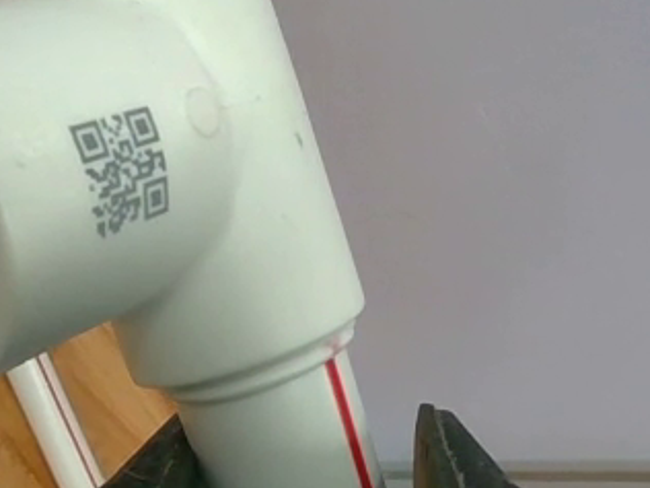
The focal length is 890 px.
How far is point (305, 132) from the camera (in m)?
0.115
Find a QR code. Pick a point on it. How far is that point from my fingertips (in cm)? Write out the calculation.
Where the fingertips would meet: at (272, 438), depth ≈ 14.9 cm
QR code: at (120, 149), depth ≈ 9.2 cm
Forward = object depth - fingertip depth = 9.2 - 14.9 = -5.7 cm
Right of the fingertips ≈ -1.4 cm
Down from the fingertips ≈ -3.7 cm
Straight-line distance = √(forward² + right² + down²) = √((-5.7)² + (-1.4)² + (-3.7)²) = 6.9 cm
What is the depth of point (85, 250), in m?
0.091
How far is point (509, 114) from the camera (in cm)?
49.3
